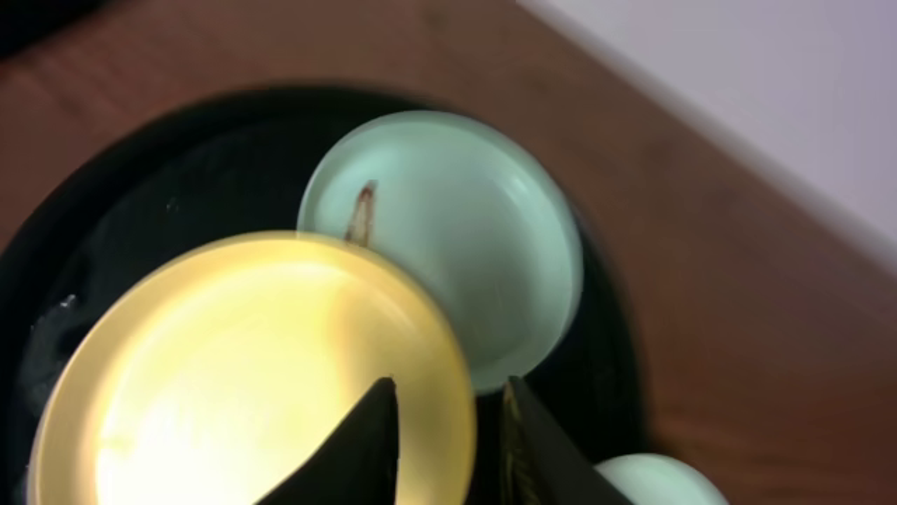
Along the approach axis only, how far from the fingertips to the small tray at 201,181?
About 18cm along the axis.
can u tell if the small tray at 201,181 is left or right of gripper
Easy: left.
